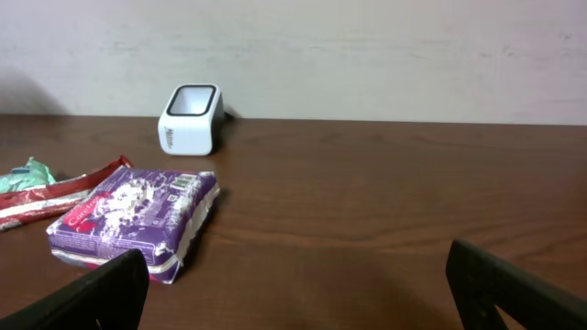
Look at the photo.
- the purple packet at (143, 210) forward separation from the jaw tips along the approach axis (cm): 16.7
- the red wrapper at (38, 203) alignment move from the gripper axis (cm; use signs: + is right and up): (-30.4, -11.8)
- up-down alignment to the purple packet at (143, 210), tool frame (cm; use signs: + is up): -8.7
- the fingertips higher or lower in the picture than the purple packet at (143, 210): lower
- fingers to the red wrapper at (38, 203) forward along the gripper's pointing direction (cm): 22.7
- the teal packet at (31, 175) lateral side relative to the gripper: left
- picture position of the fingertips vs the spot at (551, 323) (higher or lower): higher
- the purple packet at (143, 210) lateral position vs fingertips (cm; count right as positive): -14.2
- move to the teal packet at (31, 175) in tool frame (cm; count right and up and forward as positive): (-33.2, -9.8, 26.1)
